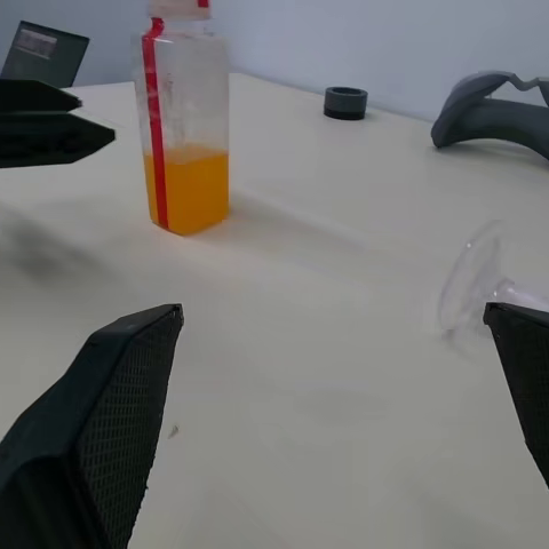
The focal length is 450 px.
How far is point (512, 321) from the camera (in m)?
0.09
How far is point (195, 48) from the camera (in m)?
0.28
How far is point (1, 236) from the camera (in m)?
0.33
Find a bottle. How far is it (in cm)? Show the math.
Location: (182, 79)
Edge pixels: (140, 117), (228, 117)
Span in pixels = 228 - 140 = 88 px
Actual span ~ 6.1 cm
Distance = focal length * actual span / span in pixels = 450 * 6.1 / 88 = 31.2 cm
